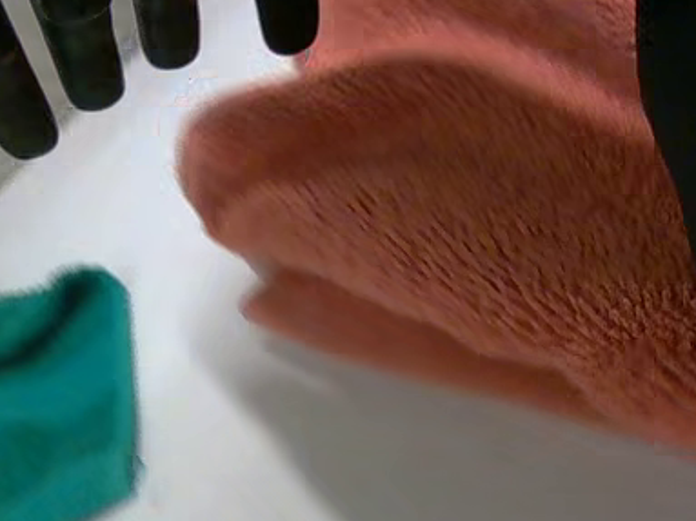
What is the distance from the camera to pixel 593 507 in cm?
15.0

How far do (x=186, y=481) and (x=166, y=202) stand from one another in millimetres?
188

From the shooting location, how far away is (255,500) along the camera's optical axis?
193 mm

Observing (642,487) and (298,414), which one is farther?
(298,414)

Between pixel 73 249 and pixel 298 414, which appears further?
pixel 73 249

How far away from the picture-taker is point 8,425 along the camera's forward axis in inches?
10.49

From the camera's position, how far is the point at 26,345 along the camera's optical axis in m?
0.304

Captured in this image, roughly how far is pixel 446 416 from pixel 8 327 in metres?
0.209

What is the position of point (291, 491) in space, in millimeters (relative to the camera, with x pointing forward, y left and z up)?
(189, 15, -63)

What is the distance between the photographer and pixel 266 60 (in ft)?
1.372

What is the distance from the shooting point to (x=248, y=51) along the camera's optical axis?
45.1 cm

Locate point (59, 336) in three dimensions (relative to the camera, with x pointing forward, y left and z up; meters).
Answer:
(0.312, 0.130, -0.034)

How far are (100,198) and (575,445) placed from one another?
350 mm

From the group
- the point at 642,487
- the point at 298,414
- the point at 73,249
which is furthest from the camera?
the point at 73,249

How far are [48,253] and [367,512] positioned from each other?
319mm

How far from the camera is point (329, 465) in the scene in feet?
0.619

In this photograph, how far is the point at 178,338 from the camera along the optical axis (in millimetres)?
269

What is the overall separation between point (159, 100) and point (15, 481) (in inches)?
12.68

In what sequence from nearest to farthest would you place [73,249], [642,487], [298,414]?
[642,487]
[298,414]
[73,249]

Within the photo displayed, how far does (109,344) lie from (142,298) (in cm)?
2.8

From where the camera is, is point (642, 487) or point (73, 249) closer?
point (642, 487)

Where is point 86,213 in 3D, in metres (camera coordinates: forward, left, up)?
(0.432, 0.161, 0.029)

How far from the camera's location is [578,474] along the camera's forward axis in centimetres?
15.5
